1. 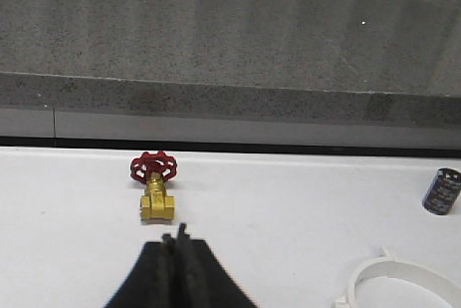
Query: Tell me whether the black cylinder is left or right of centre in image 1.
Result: Right.
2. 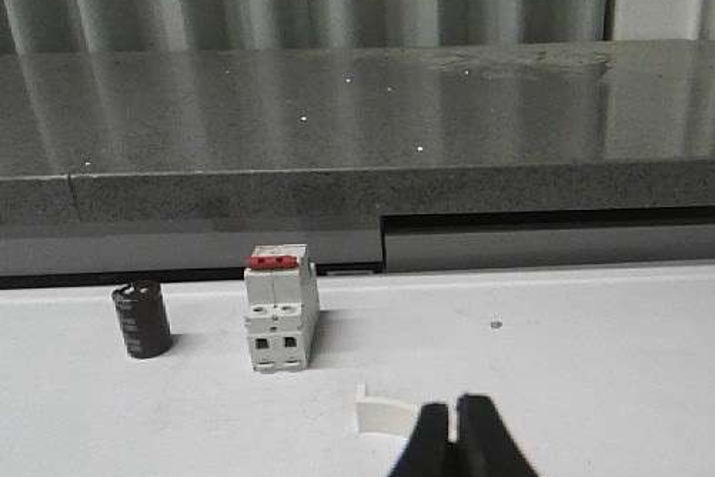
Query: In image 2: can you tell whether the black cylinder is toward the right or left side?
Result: Left.
